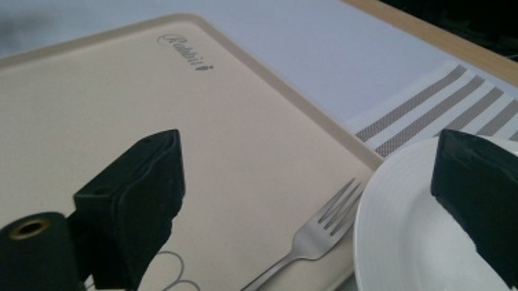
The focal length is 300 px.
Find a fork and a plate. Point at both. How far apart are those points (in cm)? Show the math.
Fork: at (323, 232), depth ≈ 20.4 cm
Plate: at (415, 254), depth ≈ 18.3 cm
Difference in the image plane ≈ 5.4 cm
Depth difference = 20.4 - 18.3 = 2.1 cm
Straight-line distance = √(difference in the image plane² + depth difference²) = √(5.4² + 2.1²) = 5.8 cm
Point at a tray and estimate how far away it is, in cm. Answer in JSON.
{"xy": [91, 93], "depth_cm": 29.7}
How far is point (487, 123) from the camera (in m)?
0.294
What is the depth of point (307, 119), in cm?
28.3
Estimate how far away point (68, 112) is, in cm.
27.7
